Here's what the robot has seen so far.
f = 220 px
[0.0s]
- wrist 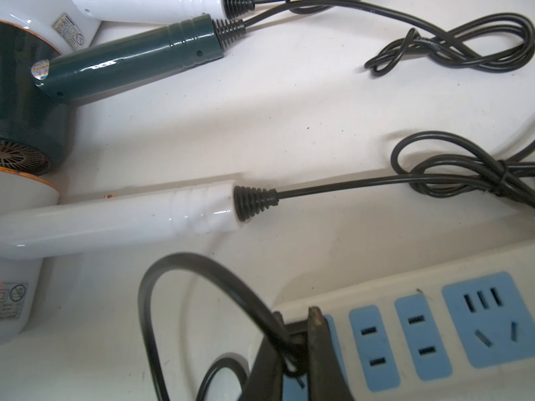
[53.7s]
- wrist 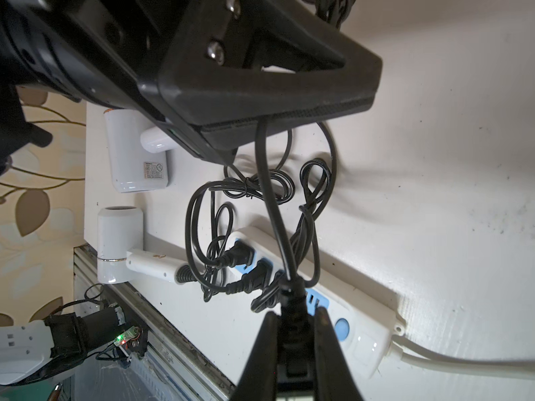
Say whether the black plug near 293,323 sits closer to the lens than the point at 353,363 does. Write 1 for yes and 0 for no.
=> 1
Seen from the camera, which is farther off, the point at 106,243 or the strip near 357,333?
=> Of the point at 106,243 and the strip near 357,333, the camera is farther from the point at 106,243.
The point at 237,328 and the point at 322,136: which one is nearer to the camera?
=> Between the point at 322,136 and the point at 237,328, the nearer to the camera turns out to be the point at 322,136.
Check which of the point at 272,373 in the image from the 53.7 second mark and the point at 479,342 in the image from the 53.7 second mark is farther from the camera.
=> As for the point at 272,373 in the image from the 53.7 second mark and the point at 479,342 in the image from the 53.7 second mark, the farther away is the point at 479,342 in the image from the 53.7 second mark.
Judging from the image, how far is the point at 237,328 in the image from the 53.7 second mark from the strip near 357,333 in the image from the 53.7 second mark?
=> The distance of the point at 237,328 in the image from the 53.7 second mark from the strip near 357,333 in the image from the 53.7 second mark is about 18.0 centimeters.
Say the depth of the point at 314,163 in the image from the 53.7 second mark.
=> The distance from the camera to the point at 314,163 in the image from the 53.7 second mark is 21.1 centimeters.
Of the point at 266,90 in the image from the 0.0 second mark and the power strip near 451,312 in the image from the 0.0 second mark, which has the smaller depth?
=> Of the point at 266,90 in the image from the 0.0 second mark and the power strip near 451,312 in the image from the 0.0 second mark, the camera is closer to the power strip near 451,312 in the image from the 0.0 second mark.
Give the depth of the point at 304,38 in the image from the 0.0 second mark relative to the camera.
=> The camera's distance to the point at 304,38 in the image from the 0.0 second mark comes out to 21.8 centimeters.
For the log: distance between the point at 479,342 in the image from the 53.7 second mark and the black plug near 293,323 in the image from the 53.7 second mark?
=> The point at 479,342 in the image from the 53.7 second mark and the black plug near 293,323 in the image from the 53.7 second mark are 16.9 centimeters apart.
